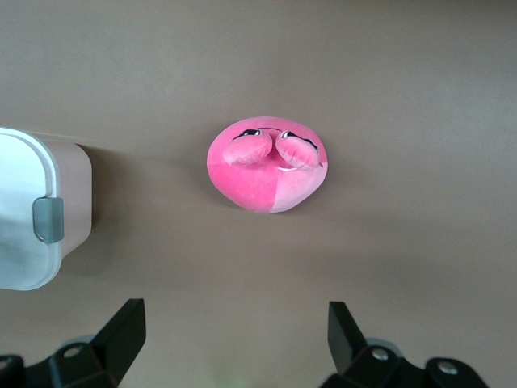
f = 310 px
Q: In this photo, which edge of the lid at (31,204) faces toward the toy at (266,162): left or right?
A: right
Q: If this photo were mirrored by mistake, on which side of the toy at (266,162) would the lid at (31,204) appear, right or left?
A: right
